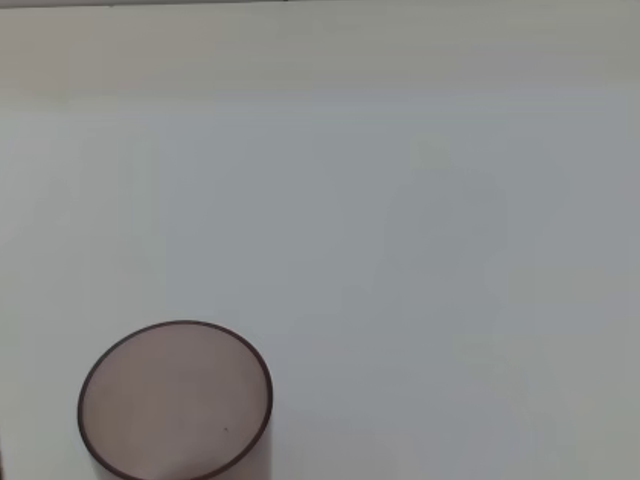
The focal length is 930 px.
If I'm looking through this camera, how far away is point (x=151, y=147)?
About 56.0 centimetres.
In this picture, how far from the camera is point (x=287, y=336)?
About 46.1 centimetres.
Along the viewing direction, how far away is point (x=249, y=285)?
About 48.3 centimetres.
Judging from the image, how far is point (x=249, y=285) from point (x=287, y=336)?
About 3.9 centimetres.
